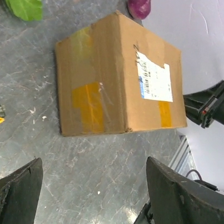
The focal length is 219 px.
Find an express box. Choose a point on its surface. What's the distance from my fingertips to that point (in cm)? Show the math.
Where the fingertips would meet: at (93, 162), depth ≈ 14.9 cm
Express box: at (118, 77), depth ≈ 31.7 cm
Ahead = object depth - fingertip depth = 31.7 - 14.9 = 16.8 cm
Right of the fingertips ≈ 3.4 cm
Down from the fingertips ≈ -10.1 cm
Straight-line distance = √(ahead² + right² + down²) = √(16.8² + 3.4² + (-10.1)²) = 19.9 cm
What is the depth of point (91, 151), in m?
0.468
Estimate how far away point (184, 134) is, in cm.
86.5
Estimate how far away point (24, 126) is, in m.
0.358
